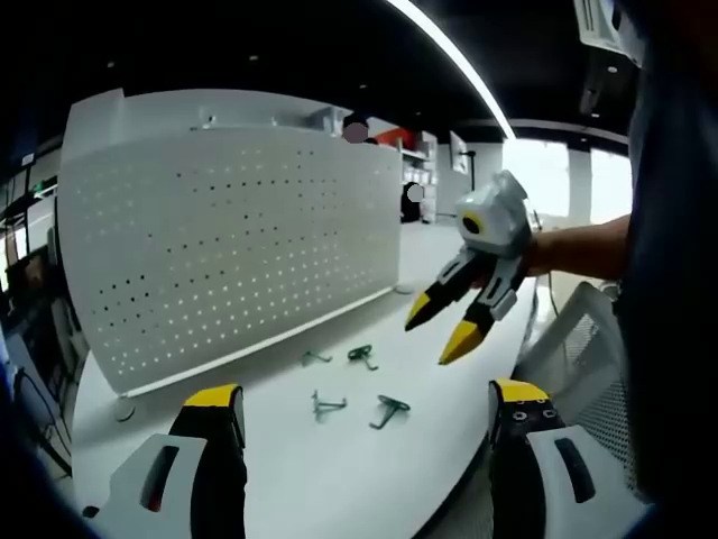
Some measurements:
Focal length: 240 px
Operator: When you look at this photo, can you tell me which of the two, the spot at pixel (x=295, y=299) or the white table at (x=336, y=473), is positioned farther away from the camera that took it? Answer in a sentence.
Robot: Of the spot at pixel (x=295, y=299) and the white table at (x=336, y=473), the one with the larger depth is the spot at pixel (x=295, y=299).
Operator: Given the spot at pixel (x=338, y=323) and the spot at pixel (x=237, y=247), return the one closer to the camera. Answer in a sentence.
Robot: Of the spot at pixel (x=338, y=323) and the spot at pixel (x=237, y=247), nearest the camera position is the spot at pixel (x=237, y=247).
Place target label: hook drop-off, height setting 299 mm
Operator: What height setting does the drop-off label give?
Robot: The label gives a height setting of 299 mm.
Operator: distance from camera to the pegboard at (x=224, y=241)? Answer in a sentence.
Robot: The range from the camera to the pegboard at (x=224, y=241) is 312 millimeters.
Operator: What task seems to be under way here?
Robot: Picking up hooks, perhaps to hang on the pegboard.
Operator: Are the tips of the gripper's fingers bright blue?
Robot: No, they're yellow.
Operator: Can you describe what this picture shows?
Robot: A wide-angle view past a gripper's yellow-tipped fingers shows small metal hooks on a white table in front of a white pegboard, with another gripper held out by a person on the right.
